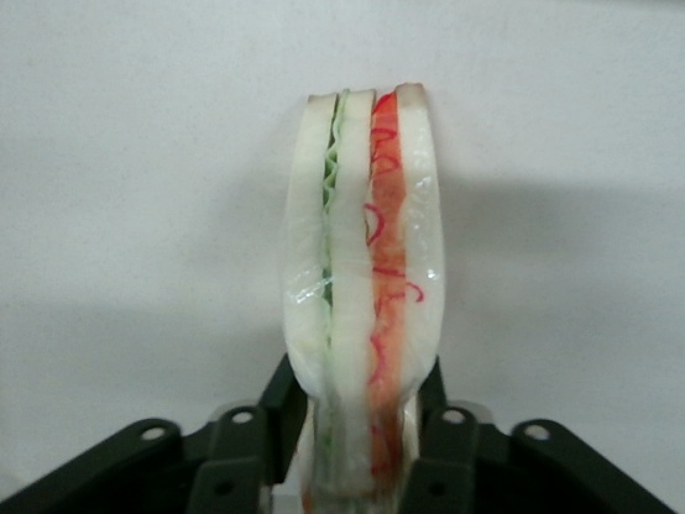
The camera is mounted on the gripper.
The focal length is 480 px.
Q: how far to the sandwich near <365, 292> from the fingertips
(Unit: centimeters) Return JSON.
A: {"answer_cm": 4.5}
